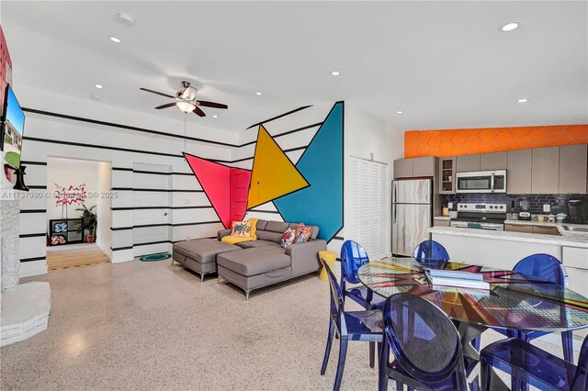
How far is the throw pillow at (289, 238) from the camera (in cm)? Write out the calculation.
Edges: (291, 228), (283, 247)
Real size ≈ 37.3 cm
Size in the image = √((291 - 283)² + (247 - 228)²) = 21 px
Focal length ≈ 260 px
Depth = focal length · real size / size in the image = 260 · 37.3 / 21 = 461.8 cm
